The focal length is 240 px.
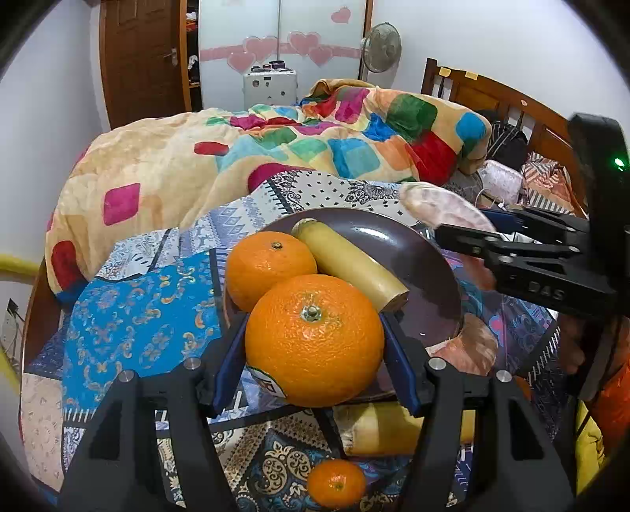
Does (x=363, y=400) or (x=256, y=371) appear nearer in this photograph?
(x=256, y=371)

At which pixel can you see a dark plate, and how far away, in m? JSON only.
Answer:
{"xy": [426, 252], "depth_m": 0.219}

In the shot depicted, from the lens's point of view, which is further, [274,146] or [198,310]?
[274,146]

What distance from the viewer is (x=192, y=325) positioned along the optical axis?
0.176 meters

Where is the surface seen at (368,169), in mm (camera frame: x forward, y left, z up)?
(501, -116, 186)

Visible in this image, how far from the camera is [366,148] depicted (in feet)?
1.741

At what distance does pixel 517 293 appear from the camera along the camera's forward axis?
93 millimetres

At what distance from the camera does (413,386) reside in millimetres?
65

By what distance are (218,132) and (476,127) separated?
694 mm

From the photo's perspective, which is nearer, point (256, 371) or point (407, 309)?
point (256, 371)

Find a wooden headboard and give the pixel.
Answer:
(504, 103)

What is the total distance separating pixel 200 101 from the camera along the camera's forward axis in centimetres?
145.2

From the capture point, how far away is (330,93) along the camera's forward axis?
89.4 cm

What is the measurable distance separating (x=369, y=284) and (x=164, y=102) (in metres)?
2.595

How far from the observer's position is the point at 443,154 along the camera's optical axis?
1.695ft

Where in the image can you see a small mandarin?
(336, 483)

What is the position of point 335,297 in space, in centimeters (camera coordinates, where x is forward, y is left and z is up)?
(10.2, -0.8, -1.8)

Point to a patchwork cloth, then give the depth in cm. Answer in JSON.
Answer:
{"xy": [138, 315], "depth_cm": 17.4}

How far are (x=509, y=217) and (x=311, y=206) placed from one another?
26.5 cm

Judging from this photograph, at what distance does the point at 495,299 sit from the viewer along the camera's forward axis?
0.659 feet

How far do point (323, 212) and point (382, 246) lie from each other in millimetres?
72
